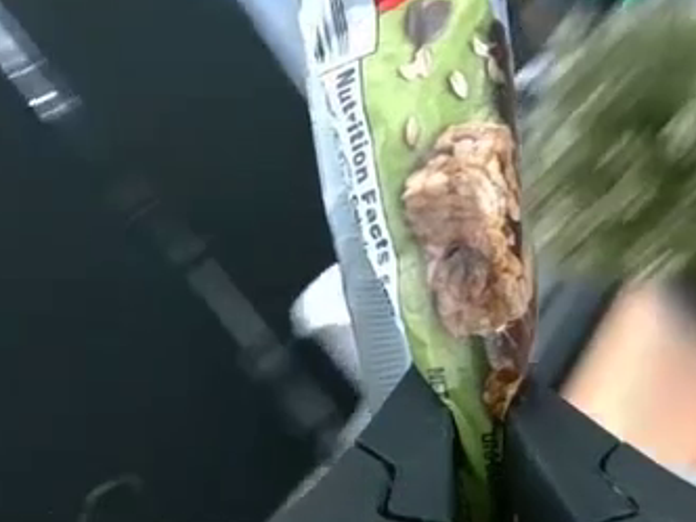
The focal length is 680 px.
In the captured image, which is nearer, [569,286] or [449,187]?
[449,187]

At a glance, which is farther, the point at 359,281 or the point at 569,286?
the point at 569,286

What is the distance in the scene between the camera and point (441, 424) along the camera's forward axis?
0.081 m

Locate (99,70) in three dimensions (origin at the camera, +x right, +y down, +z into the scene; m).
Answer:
(-0.707, -0.546, 1.988)

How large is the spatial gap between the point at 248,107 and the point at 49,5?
627 mm

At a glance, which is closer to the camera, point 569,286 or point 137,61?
point 569,286

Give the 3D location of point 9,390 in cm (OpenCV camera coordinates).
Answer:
(-87.9, 34.0, 182.5)

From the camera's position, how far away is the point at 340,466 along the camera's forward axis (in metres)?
0.070

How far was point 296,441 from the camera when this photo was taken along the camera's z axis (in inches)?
91.98

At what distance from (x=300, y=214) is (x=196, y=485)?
931mm

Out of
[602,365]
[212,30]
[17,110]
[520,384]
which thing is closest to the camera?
[520,384]

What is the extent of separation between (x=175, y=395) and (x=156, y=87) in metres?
0.931

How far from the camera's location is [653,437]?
407 mm

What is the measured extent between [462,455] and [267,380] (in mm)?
2215

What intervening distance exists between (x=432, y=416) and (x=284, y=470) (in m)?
2.346

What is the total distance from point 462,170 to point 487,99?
0.011m

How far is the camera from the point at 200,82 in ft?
7.048

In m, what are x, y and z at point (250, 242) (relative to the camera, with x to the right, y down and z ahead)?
(-0.310, -0.061, 2.222)

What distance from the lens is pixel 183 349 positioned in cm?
210.3

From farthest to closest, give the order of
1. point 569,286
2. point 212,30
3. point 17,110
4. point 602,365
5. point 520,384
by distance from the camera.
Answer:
point 212,30
point 17,110
point 569,286
point 602,365
point 520,384

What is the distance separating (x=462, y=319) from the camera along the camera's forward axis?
91mm

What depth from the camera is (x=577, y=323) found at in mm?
534

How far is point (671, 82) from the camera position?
33.4cm
